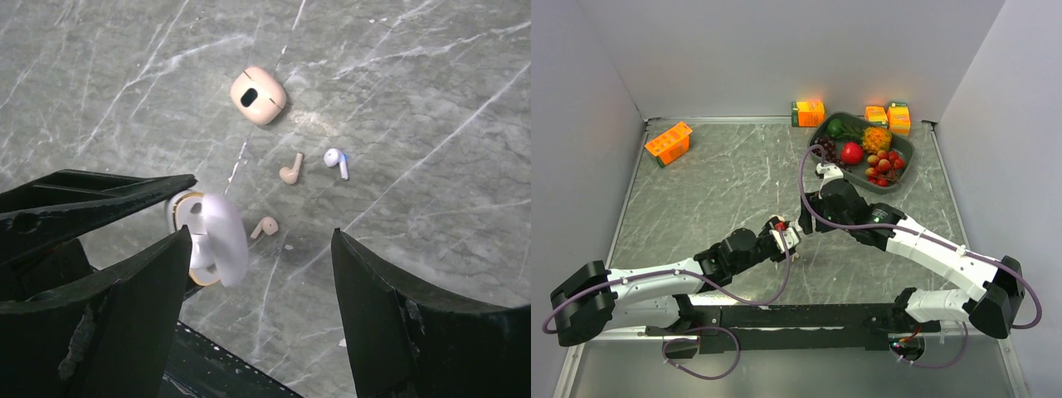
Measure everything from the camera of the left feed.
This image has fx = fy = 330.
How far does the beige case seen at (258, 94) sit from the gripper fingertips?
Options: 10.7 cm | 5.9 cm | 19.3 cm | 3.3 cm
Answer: 19.3 cm
